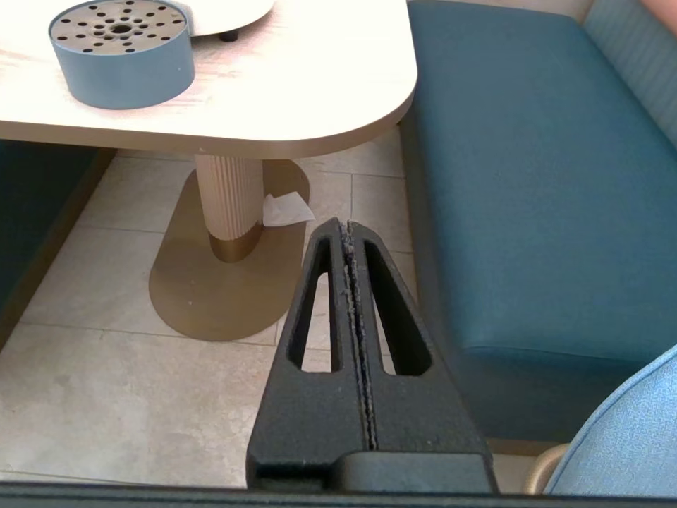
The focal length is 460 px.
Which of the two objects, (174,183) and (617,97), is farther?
(174,183)

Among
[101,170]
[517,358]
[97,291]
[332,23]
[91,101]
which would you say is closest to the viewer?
[91,101]

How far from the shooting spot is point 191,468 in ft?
2.85

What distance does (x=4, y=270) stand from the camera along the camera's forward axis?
0.93 metres

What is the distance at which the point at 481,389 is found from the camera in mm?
723

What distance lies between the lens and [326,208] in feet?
4.61

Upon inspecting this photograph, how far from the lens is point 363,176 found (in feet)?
4.98

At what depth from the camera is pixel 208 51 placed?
0.46 metres

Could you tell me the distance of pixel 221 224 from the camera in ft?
3.71

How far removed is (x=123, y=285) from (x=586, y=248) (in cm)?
102.9

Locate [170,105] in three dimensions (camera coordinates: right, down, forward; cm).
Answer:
(-15.1, -13.2, 38.8)

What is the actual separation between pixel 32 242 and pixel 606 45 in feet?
5.09

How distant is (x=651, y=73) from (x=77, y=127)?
1.21 meters

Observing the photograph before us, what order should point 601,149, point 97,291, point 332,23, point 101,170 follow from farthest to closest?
point 101,170, point 97,291, point 601,149, point 332,23

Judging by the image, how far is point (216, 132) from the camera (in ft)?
1.20

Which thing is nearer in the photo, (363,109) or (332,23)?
(363,109)

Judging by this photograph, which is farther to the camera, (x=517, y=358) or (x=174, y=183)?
(x=174, y=183)

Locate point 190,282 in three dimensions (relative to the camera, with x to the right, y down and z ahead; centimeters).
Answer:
(-39.8, 7.6, 116.4)

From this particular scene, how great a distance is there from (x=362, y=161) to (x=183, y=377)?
3.088ft

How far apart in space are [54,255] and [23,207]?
0.21 m

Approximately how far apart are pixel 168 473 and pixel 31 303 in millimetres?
566

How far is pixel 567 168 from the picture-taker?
2.803 feet

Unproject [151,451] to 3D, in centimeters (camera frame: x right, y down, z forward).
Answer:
(-38.3, 40.2, 88.0)
